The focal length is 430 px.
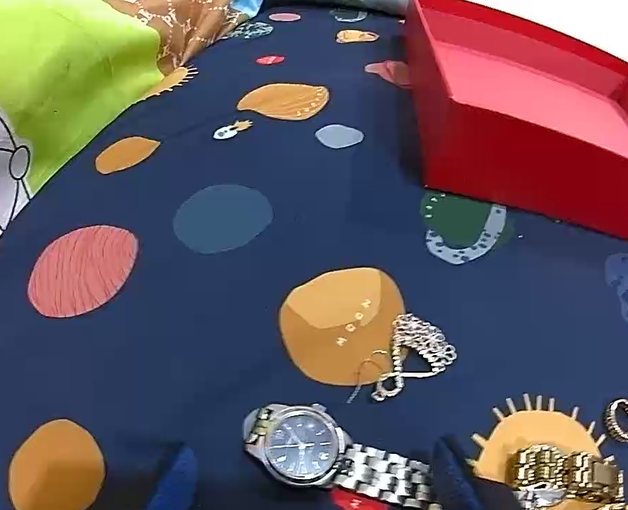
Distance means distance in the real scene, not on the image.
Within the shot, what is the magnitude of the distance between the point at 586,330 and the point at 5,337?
0.235m

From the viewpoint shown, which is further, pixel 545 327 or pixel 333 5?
pixel 333 5

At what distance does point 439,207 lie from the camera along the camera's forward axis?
0.631 feet

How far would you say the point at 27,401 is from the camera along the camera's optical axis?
0.382 ft

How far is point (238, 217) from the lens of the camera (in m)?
0.178

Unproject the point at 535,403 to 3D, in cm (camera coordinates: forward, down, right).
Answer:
(13.2, 5.0, 7.9)

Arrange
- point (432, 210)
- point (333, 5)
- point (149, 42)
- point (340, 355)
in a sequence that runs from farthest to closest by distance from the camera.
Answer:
point (333, 5) → point (149, 42) → point (432, 210) → point (340, 355)

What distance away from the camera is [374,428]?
0.404 feet

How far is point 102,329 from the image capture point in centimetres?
13.8

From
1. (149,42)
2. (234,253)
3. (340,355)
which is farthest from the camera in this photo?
(149,42)

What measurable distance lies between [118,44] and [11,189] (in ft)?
0.365

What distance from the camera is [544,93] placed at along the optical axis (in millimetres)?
310

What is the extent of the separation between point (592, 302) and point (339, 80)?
8.04 inches

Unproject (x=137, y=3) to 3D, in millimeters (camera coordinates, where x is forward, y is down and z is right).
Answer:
(256, -188, -124)

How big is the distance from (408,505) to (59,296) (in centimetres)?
14.5

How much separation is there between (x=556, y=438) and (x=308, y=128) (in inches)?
7.43

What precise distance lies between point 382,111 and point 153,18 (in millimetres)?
176

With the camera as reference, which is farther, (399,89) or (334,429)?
(399,89)

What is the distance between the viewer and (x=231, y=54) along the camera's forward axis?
303 mm

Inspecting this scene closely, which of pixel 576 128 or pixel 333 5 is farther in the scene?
pixel 333 5

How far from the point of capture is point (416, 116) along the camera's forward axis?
9.75 inches

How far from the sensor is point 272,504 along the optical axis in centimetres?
10.6

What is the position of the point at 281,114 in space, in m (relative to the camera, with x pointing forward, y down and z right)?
(0.236, -0.080, -0.018)
